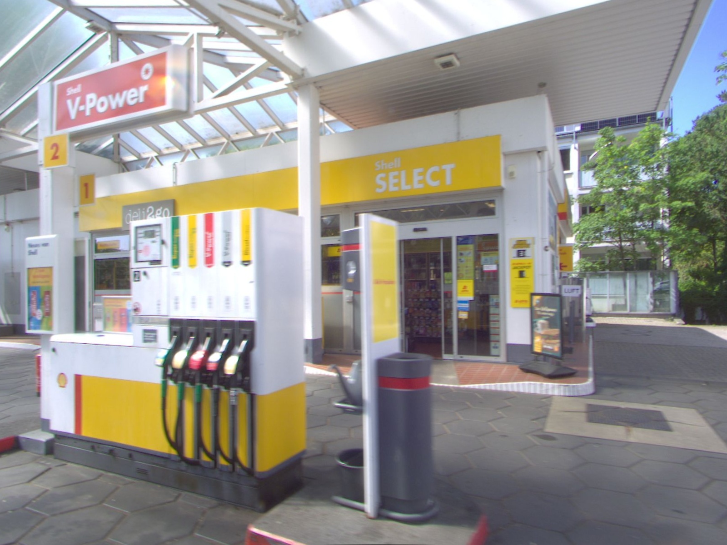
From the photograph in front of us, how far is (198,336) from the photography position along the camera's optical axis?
3.16m

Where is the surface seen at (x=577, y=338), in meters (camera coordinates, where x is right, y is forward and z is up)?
(4.98, 10.20, -1.48)

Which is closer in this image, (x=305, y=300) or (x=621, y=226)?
(x=305, y=300)

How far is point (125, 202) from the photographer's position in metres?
11.4

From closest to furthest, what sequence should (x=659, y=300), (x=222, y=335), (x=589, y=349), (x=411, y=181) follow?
(x=222, y=335), (x=411, y=181), (x=589, y=349), (x=659, y=300)

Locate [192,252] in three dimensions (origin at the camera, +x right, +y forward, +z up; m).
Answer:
(-1.22, 3.22, 0.13)

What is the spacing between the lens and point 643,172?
19.4m

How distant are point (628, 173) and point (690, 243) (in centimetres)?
377

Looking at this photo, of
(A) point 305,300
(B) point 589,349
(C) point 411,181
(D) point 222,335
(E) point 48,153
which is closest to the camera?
(D) point 222,335

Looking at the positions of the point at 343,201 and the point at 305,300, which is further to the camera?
the point at 343,201

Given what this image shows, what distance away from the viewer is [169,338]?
10.8 ft

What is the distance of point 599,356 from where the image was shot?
8.87m

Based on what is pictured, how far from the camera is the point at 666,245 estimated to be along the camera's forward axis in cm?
1930

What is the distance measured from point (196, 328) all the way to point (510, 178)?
584 cm

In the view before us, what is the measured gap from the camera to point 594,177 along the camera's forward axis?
21043 millimetres

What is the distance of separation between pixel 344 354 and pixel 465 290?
8.67 ft

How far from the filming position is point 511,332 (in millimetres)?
7347

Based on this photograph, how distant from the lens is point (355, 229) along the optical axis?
8741 millimetres

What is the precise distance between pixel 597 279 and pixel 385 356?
1595 cm

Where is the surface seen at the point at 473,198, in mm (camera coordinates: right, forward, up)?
(1899, 7691, 1229)

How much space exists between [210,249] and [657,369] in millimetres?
8003

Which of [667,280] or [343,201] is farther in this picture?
[667,280]

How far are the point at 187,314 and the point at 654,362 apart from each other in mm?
8704
